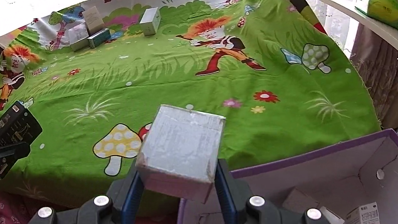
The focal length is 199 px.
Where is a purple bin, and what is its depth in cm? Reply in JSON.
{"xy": [343, 160], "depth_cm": 18.4}
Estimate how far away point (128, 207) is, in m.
0.078
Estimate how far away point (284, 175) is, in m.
0.183
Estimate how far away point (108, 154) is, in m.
0.221
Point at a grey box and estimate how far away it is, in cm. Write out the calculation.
Location: (182, 152)
Endpoints: (141, 144), (217, 161)
Size in pixels = sqrt((217 - 141)^2 + (161 - 144)^2) = 78 px
Physical size: about 3.8 cm
Depth = focal length * physical size / size in pixels = 199 * 3.8 / 78 = 9.7 cm
